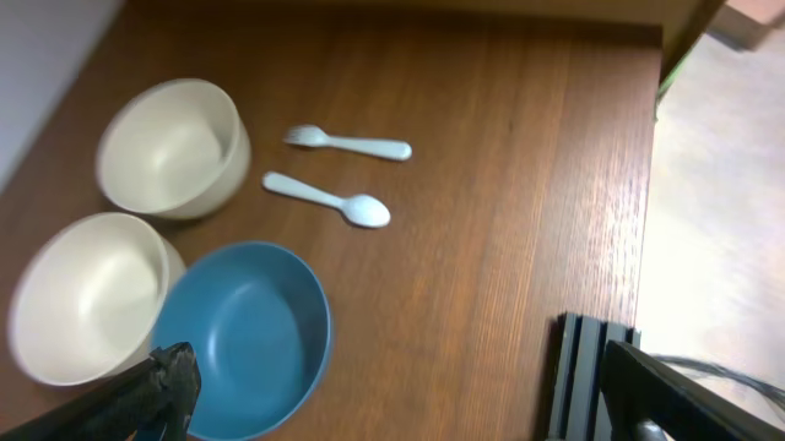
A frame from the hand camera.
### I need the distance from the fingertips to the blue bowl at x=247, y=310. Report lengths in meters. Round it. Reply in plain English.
Distance from the fingertips to the blue bowl: 0.35 m.

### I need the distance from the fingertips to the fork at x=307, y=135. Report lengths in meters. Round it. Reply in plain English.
Distance from the fingertips to the fork: 0.41 m.

